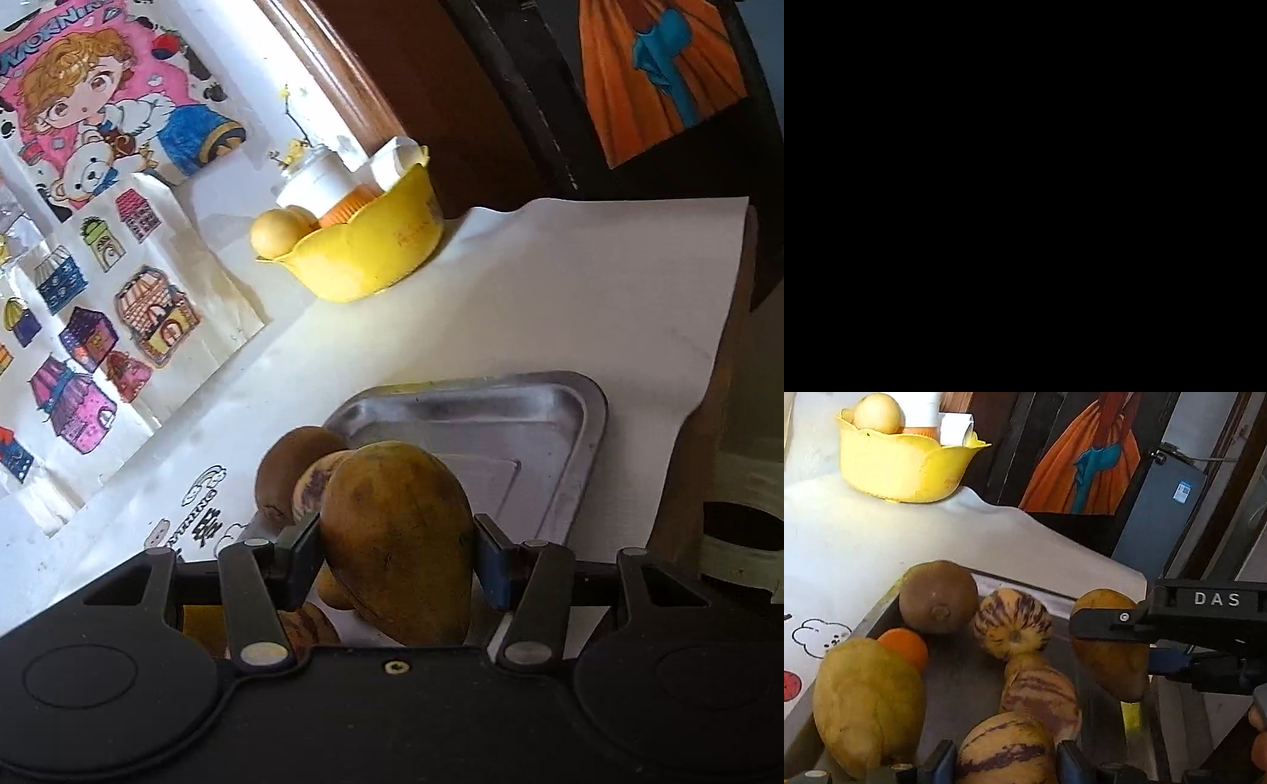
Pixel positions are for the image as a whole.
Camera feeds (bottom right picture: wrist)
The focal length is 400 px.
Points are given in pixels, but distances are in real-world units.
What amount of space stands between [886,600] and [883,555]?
0.099 meters

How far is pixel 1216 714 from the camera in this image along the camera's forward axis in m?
1.197

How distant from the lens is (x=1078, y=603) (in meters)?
0.249

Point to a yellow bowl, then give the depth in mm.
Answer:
(907, 462), 433 mm

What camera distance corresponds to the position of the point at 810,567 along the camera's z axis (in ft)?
0.976

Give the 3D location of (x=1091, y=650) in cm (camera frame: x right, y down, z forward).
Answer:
(4.0, 3.7, 23.3)

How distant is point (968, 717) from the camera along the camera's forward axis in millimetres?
213

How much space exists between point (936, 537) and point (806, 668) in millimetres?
250

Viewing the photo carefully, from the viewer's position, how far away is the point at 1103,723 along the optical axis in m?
0.240

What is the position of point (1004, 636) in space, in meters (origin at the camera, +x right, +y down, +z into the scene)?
(-0.014, 0.031, 0.250)

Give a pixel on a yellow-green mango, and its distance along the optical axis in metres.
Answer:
(867, 705), 0.141 metres

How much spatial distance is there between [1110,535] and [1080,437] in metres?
0.575

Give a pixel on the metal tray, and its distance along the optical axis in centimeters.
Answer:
[965, 679], 24.0 centimeters

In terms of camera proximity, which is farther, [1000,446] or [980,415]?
[1000,446]

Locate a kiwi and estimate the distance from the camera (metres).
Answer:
(939, 597), 0.252 metres

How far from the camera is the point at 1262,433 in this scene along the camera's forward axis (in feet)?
6.216

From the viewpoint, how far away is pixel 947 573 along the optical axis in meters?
0.264

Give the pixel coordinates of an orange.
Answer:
(904, 647)

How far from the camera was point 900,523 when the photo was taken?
43.3cm

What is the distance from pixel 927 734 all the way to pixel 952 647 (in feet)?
0.263

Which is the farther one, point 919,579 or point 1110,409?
point 1110,409

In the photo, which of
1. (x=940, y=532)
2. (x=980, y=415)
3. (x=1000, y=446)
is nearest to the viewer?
(x=940, y=532)
